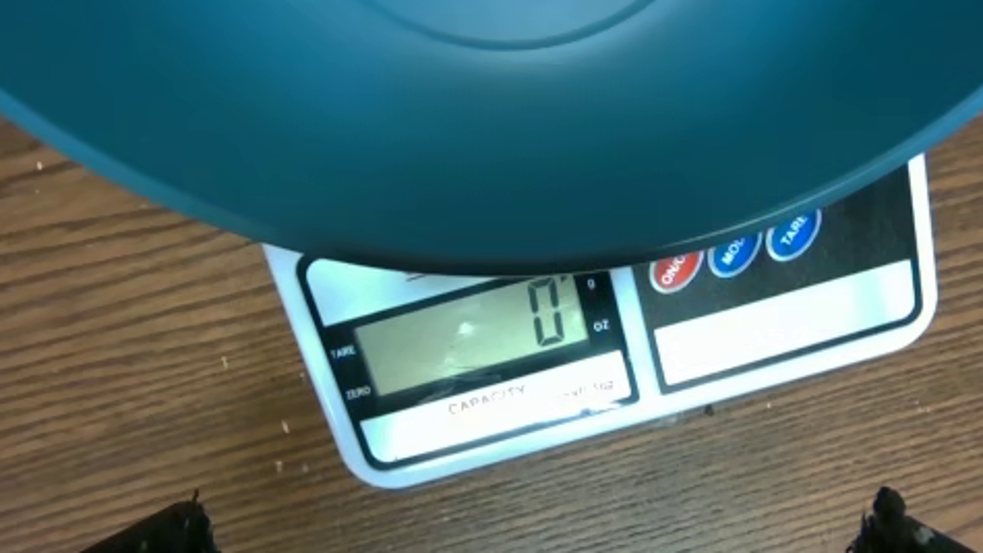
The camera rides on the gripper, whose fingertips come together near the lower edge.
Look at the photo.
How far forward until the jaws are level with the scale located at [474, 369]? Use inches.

2.6 inches

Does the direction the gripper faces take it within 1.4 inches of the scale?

Yes

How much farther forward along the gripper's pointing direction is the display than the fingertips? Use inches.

2.7 inches

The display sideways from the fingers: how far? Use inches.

0.3 inches left

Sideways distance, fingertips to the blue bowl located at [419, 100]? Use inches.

0.9 inches left

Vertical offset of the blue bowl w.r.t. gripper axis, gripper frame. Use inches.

2.0 inches up

